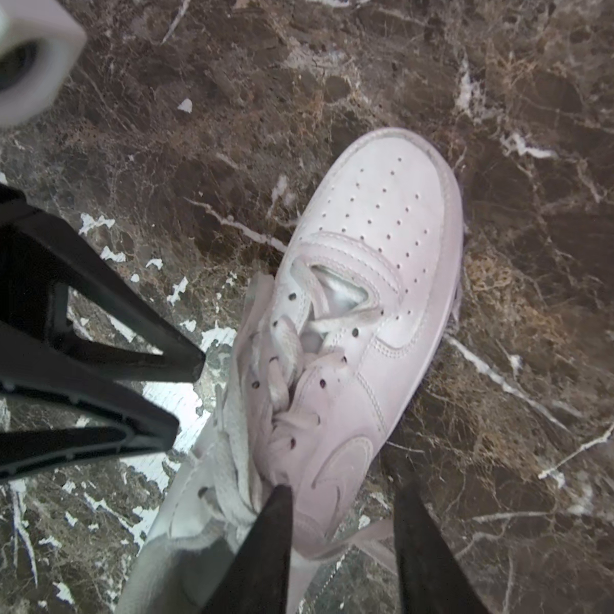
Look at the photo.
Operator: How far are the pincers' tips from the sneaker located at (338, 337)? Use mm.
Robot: around 69 millimetres
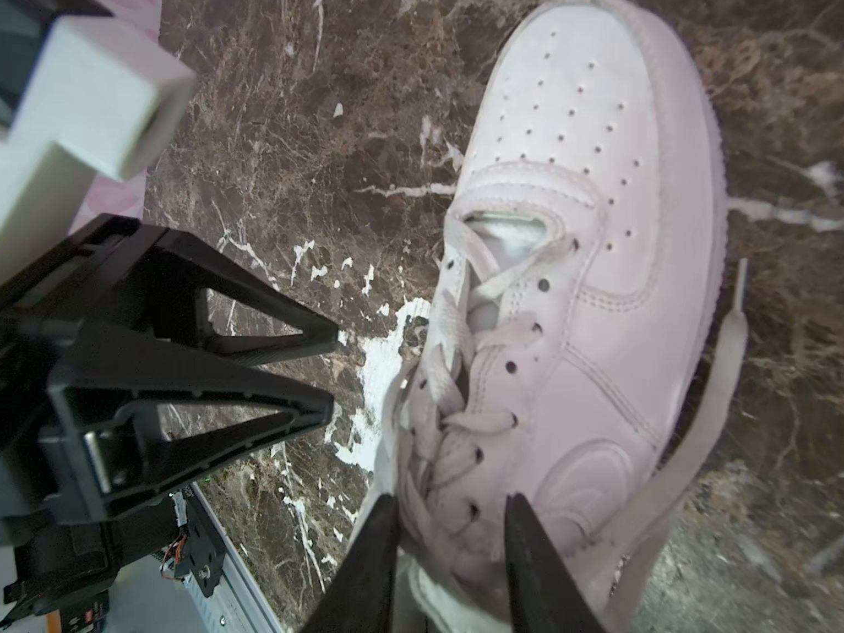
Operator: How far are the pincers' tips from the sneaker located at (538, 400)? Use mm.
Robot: around 39 millimetres
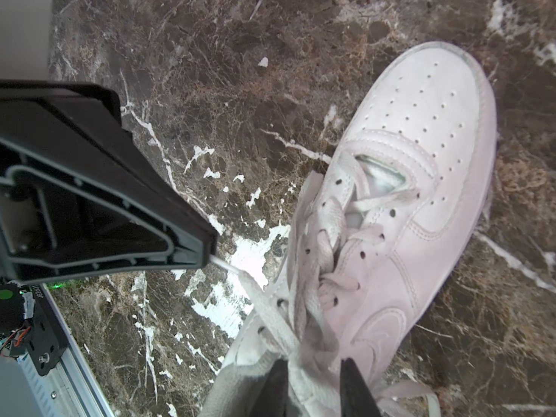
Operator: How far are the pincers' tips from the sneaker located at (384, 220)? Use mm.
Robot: around 75 millimetres
